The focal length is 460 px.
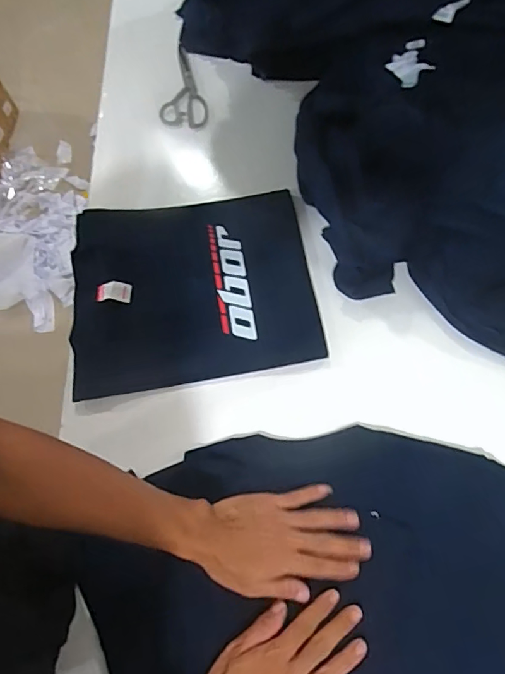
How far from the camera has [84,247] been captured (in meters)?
0.694

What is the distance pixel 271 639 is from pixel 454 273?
1.641 feet

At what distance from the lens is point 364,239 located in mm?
641

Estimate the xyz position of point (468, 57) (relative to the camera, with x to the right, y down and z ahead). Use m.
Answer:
(0.366, -0.473, 0.730)

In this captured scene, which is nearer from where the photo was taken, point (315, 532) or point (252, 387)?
point (315, 532)

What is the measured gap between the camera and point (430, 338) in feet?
2.034

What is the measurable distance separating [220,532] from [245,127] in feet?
2.141

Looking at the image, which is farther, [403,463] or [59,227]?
[59,227]

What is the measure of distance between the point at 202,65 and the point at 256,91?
0.139 metres

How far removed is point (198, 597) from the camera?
54.0 cm

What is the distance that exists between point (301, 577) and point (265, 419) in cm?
18.6

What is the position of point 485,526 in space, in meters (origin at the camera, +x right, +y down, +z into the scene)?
(0.270, 0.218, 0.518)

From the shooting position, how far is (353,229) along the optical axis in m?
0.647

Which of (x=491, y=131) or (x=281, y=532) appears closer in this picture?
(x=281, y=532)

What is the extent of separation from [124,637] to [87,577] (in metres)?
0.076

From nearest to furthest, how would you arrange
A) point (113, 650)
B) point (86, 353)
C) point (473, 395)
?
point (113, 650) → point (473, 395) → point (86, 353)

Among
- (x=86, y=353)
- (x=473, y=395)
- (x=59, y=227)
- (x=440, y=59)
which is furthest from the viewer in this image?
(x=59, y=227)

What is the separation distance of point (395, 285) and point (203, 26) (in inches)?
23.21

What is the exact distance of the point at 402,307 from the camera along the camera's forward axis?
63.8 cm

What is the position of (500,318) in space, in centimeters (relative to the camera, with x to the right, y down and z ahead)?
(34.9, -2.7, 61.6)

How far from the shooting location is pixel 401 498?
0.539 meters

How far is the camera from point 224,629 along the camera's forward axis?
53.0 centimetres

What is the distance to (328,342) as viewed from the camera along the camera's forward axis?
627 mm
